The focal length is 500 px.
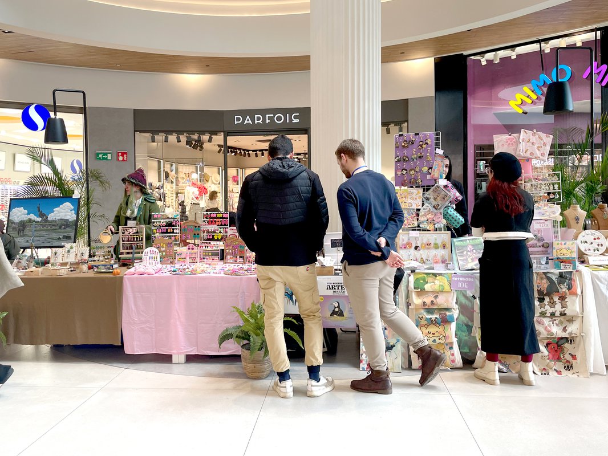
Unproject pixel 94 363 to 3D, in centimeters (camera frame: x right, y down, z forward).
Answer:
(-177, 115, 420)

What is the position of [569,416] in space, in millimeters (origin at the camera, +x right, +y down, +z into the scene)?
(1610, 1147, 3010)

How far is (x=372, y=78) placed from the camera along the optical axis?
15.4 ft

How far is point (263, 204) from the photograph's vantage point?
332cm

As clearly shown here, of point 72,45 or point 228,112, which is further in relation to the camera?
point 228,112

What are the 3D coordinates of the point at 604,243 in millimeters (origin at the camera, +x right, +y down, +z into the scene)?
(2510, 131, 4148)

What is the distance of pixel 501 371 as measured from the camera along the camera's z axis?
3.85 metres

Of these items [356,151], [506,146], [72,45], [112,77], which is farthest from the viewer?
[112,77]

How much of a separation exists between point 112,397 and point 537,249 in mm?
3365

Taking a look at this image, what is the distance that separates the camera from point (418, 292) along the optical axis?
388 centimetres

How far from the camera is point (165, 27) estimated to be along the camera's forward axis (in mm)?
7195

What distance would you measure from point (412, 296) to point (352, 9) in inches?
108

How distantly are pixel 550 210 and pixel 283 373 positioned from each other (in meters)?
2.46

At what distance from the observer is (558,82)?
19.5ft

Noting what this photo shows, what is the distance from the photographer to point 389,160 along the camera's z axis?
895cm

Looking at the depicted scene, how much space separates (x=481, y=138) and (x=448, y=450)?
695 centimetres

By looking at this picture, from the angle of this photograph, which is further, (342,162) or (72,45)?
(72,45)

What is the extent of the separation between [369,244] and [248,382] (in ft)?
4.73

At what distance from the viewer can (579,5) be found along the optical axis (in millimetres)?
6109

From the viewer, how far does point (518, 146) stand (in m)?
3.98

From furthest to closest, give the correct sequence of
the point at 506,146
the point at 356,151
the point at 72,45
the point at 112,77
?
the point at 112,77 → the point at 72,45 → the point at 506,146 → the point at 356,151

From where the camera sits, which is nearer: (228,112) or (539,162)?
(539,162)

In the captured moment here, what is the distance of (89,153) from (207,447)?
740 centimetres
